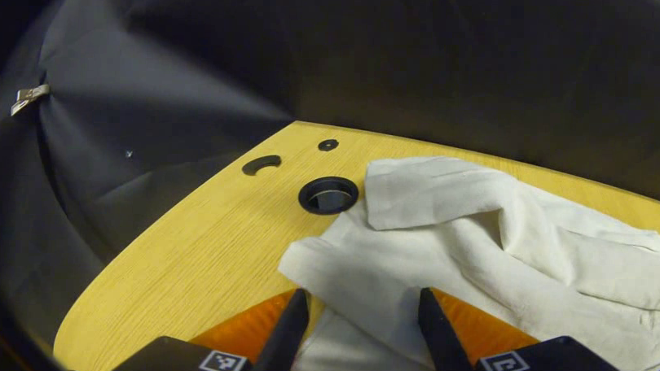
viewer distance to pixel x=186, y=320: 13.2 cm.
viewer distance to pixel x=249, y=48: 24.5 cm.
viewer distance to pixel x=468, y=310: 9.9 cm.
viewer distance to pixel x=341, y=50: 21.1 cm.
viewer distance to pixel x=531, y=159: 21.1 cm.
